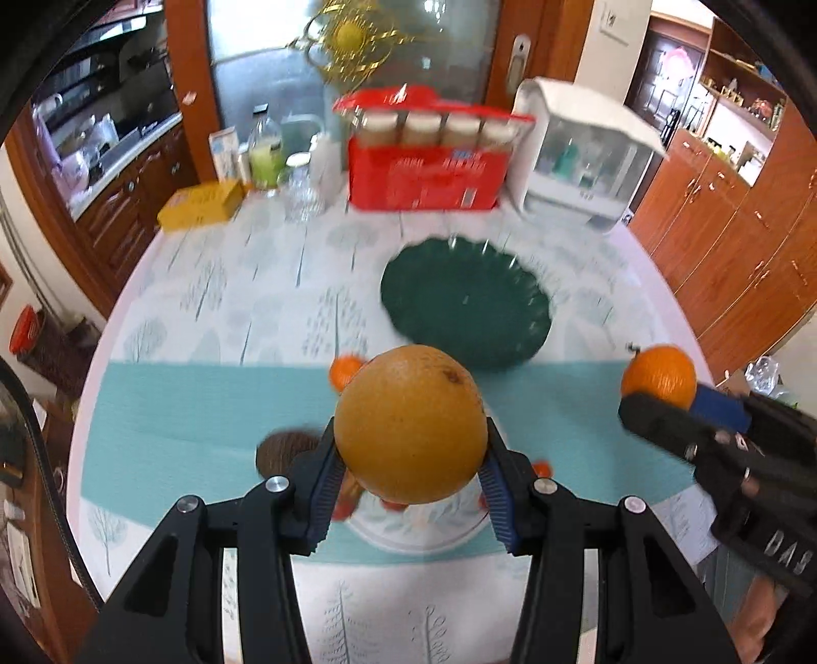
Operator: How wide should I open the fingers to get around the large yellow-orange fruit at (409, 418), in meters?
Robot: 0.046 meters
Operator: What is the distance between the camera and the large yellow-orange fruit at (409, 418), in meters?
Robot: 0.083 meters
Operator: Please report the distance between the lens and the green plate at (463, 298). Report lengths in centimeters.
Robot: 43.9 centimeters
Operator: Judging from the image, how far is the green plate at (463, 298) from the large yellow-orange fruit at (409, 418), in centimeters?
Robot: 37.5 centimeters
